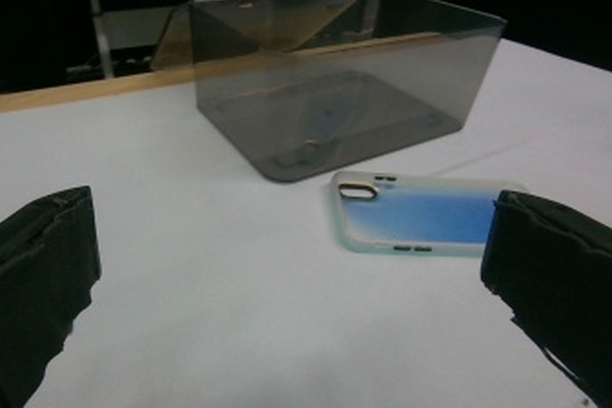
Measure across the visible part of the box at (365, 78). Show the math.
Physical size ≈ 25.6 cm
Endpoints: (195, 91), (487, 69)
Size in the image = √((487 − 195)² + (91 − 69)²) = 293 px
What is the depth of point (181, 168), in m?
0.309
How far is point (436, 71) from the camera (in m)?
0.305
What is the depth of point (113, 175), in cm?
29.9
